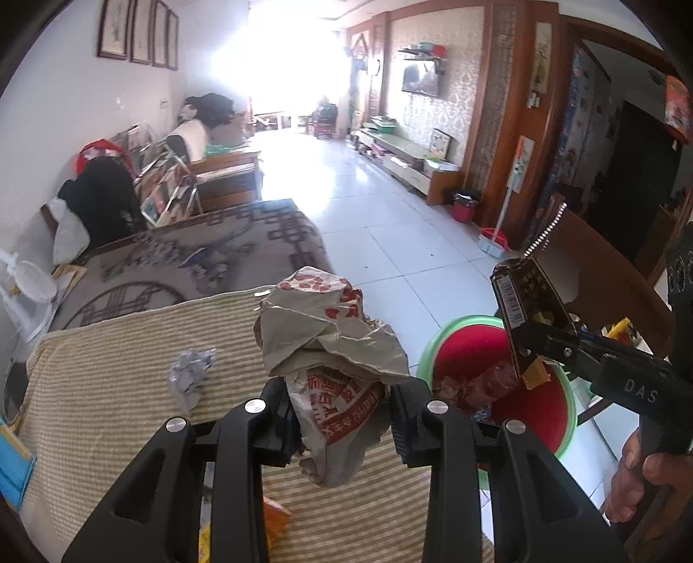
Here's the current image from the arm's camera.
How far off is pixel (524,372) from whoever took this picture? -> Roughly 141 mm.
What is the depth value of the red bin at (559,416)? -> Roughly 257 mm.
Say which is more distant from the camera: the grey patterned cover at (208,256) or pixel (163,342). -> The grey patterned cover at (208,256).
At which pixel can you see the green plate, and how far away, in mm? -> Not in frame.
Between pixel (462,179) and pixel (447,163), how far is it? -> Roughly 227 mm.
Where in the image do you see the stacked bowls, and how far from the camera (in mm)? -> Not found.
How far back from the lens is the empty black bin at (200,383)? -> Not in the image.
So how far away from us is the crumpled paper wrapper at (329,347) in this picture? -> Roughly 76 mm.
